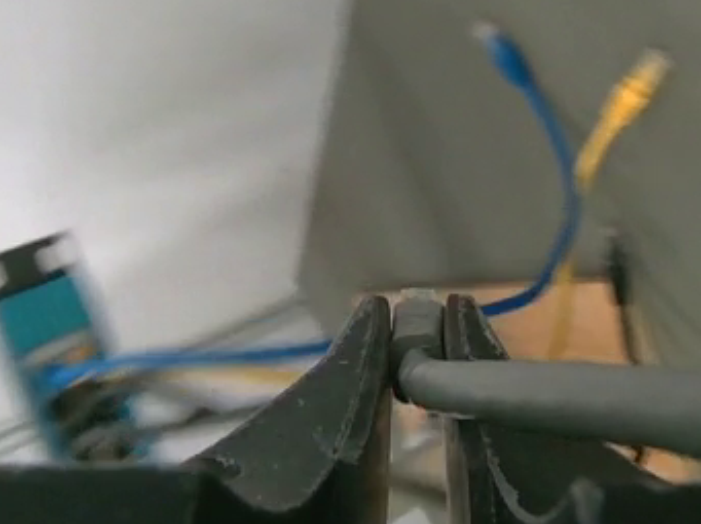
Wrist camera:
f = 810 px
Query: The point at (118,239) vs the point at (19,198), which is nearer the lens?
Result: When the point at (118,239) and the point at (19,198) are compared by distance to the camera, the closer is the point at (19,198).
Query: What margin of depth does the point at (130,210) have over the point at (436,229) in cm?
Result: From the viewpoint, the point at (130,210) is farther than the point at (436,229) by approximately 10.0 cm.
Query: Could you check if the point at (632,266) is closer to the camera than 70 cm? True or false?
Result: True.
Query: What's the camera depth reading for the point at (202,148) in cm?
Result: By my estimate, the point at (202,148) is 71.5 cm from the camera.
